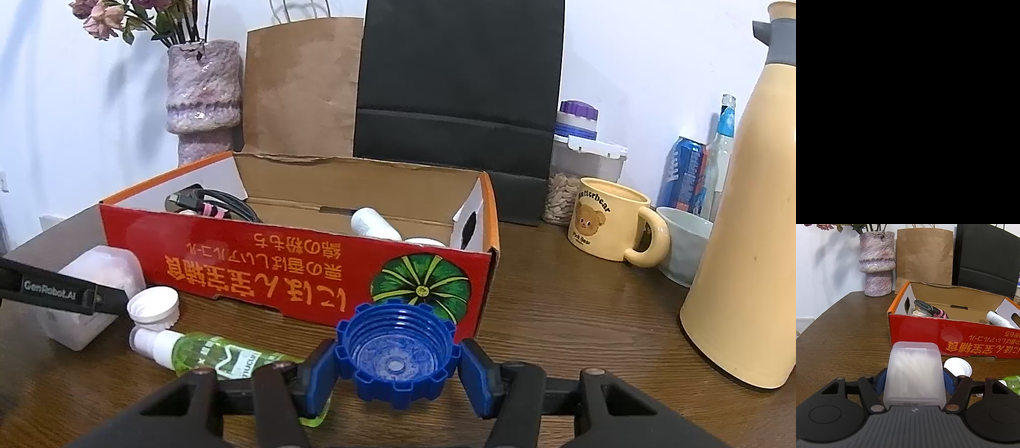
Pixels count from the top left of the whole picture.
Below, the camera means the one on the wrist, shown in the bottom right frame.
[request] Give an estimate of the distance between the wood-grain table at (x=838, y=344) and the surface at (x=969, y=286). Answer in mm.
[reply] Approx. 433mm
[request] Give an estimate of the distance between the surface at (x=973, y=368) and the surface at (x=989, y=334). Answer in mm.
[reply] Approx. 62mm
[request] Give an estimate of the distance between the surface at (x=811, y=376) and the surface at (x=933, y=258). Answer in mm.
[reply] Approx. 481mm
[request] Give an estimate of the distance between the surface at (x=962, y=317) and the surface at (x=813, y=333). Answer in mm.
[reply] Approx. 402mm
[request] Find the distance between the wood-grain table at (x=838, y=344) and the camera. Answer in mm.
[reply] Approx. 232mm
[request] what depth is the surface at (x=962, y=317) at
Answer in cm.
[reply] Approx. 33.5cm
